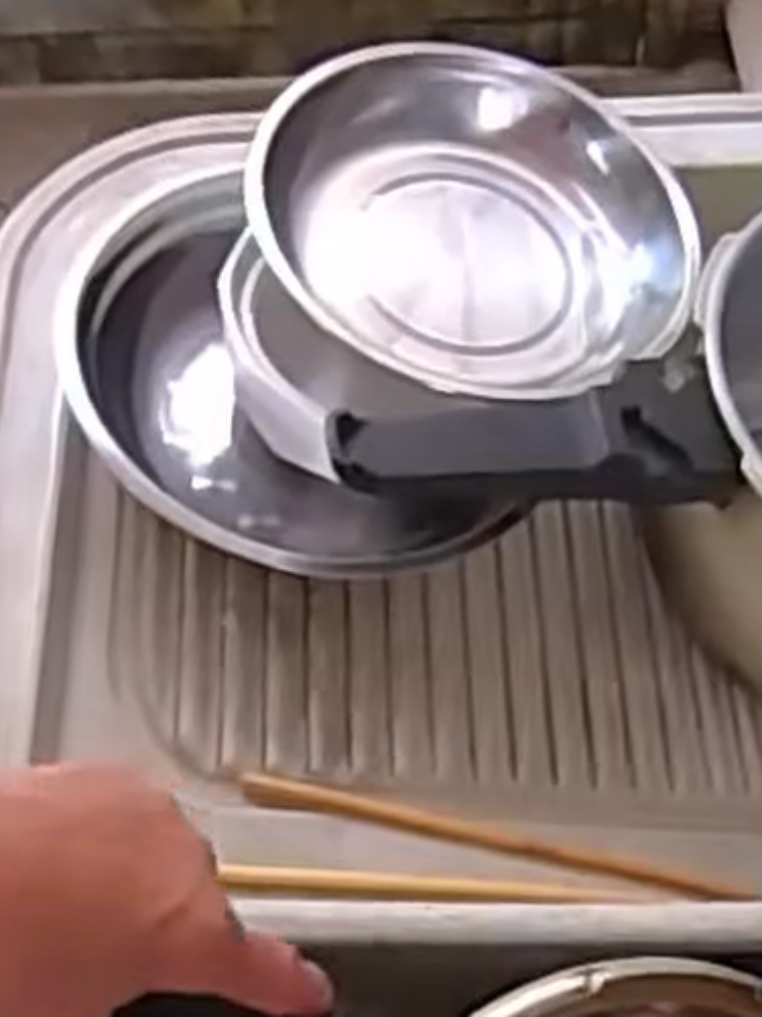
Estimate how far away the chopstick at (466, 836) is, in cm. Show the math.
Edges: (236, 784), (751, 894)
Physical span ≈ 20.2 cm
Span in pixels = √((751 − 236)² + (894 − 784)²) = 527 px
Focal length ≈ 1570 px
Distance from the camera = focal length × physical span ÷ span in pixels = 1570 × 20.2 ÷ 527 = 60.2 cm
